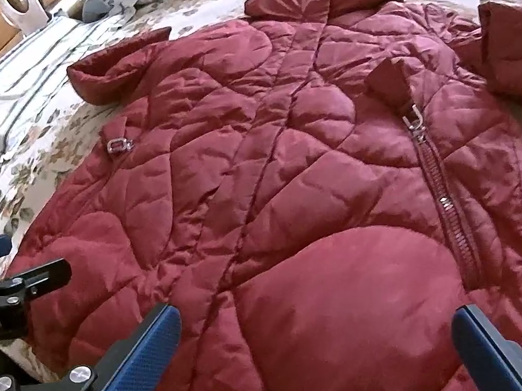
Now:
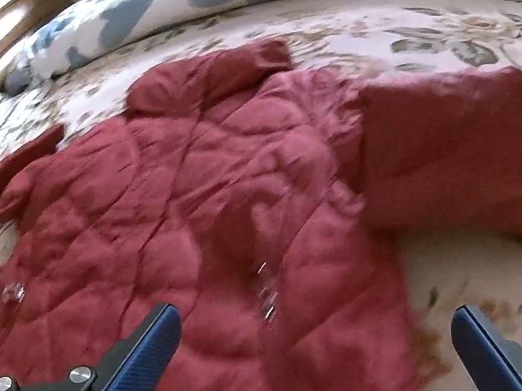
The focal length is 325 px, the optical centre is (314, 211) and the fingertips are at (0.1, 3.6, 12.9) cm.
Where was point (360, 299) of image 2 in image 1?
[496, 126]
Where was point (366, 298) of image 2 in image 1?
[500, 128]
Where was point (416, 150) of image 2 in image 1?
out of view
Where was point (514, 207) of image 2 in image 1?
out of view
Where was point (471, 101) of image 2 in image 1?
out of view
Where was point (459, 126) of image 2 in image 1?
out of view
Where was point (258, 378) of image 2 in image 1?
[420, 178]
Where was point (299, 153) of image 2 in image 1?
[428, 47]
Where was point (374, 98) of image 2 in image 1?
[492, 10]
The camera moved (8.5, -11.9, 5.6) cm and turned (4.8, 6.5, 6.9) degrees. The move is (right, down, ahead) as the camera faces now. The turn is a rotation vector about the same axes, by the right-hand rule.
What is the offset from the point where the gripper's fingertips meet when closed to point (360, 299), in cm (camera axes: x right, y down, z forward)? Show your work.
Same point in image 1: (496, 126)
Lens distortion: too large to triangulate
Depth by eye ≈ 19.2 cm
Right of the camera ≈ 2.8 cm
Down from the camera ≈ 5.4 cm
Offset = (right, down, depth) - fingertips = (2.8, 5.4, 19.2) - (0.1, 3.6, 12.9) = (2.7, 1.8, 6.3) cm
Would the fingertips close on that exact spot? no
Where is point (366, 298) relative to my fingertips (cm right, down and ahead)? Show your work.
Same point in image 1: (500, 128)
Lens distortion: too large to triangulate
Depth by eye ≈ 19.2 cm
Right of the camera ≈ 3.2 cm
Down from the camera ≈ 5.3 cm
Offset = (right, down, depth) - fingertips = (3.2, 5.3, 19.2) - (0.1, 3.6, 12.9) = (3.1, 1.7, 6.3) cm
Would the fingertips close on that exact spot? no
